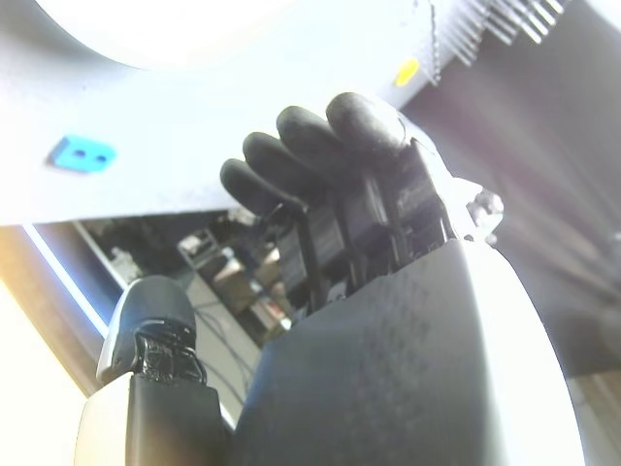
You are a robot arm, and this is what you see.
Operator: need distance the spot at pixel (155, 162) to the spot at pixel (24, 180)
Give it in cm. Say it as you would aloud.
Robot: eleven centimetres
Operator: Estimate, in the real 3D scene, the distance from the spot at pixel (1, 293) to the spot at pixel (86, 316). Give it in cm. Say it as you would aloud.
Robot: ten centimetres
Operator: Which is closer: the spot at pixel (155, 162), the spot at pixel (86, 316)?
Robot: the spot at pixel (155, 162)
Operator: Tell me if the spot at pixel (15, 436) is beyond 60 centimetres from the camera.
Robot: nope
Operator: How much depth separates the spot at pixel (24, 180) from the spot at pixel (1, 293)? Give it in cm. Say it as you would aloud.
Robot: seventeen centimetres
